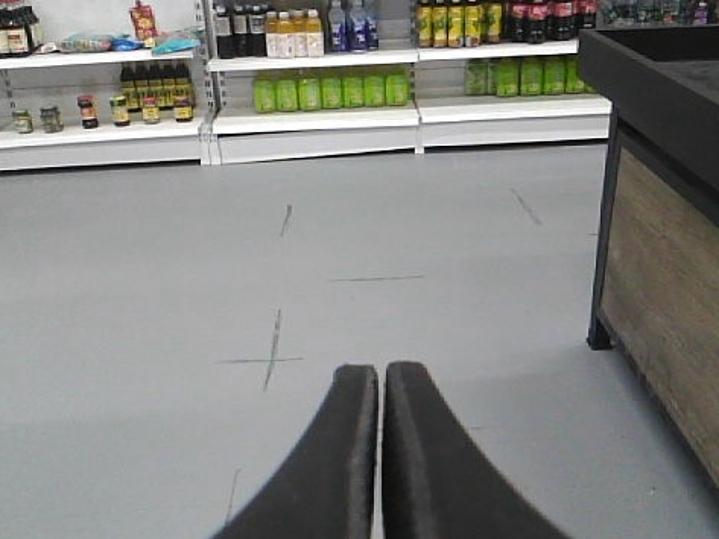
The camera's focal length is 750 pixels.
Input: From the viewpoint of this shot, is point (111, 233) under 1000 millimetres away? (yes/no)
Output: no
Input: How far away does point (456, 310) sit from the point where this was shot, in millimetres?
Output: 2014 millimetres
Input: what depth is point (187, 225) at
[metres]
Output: 2.627 metres
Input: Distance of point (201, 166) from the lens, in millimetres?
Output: 3215 millimetres
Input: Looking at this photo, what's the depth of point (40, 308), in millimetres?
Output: 2134 millimetres
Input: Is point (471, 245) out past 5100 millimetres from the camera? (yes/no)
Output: no
